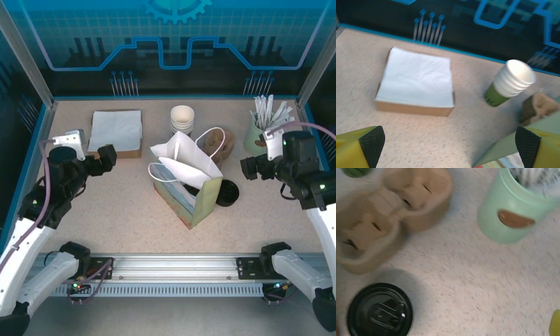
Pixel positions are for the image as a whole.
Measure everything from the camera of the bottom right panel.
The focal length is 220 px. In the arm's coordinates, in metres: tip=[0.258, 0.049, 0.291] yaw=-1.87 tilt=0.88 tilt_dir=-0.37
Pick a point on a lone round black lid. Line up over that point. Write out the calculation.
Lone round black lid: pixel (379, 316)
Going straight down, the gripper lands at: (423, 333)
Error right in the picture ≈ -0.063 m
Error up in the picture ≈ 0.022 m
Picture right, in the arm's axes = (cos(yaw), sin(yaw)) = (cos(-1.87), sin(-1.87)) = (-0.295, -0.956)
Picture up, in the arm's axes = (-sin(yaw), cos(yaw)) = (0.956, -0.295)
Move = error right × picture right + error up × picture up = -0.063 × (-0.295, -0.956) + 0.022 × (0.956, -0.295) = (0.040, 0.054) m
Goal = tip + move = (0.258, 0.049) + (0.040, 0.054) = (0.298, 0.103) m
Length of the move = √(0.040² + 0.054²) = 0.067 m
Lined up to begin with (within 0.02 m)? 0.067 ≥ 0.02, so no
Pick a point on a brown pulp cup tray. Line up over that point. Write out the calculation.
Brown pulp cup tray: pixel (388, 208)
Going straight down, the gripper lands at: (423, 333)
Error right in the picture ≈ -0.056 m
Error up in the picture ≈ 0.166 m
Picture right, in the arm's axes = (cos(yaw), sin(yaw)) = (cos(-1.87), sin(-1.87)) = (-0.295, -0.956)
Picture up, in the arm's axes = (-sin(yaw), cos(yaw)) = (0.956, -0.295)
Move = error right × picture right + error up × picture up = -0.056 × (-0.295, -0.956) + 0.166 × (0.956, -0.295) = (0.175, 0.005) m
Goal = tip + move = (0.258, 0.049) + (0.175, 0.005) = (0.433, 0.054) m
Length of the move = √(0.175² + 0.005²) = 0.175 m
Lined up to begin with (within 0.02 m)? 0.175 ≥ 0.02, so no
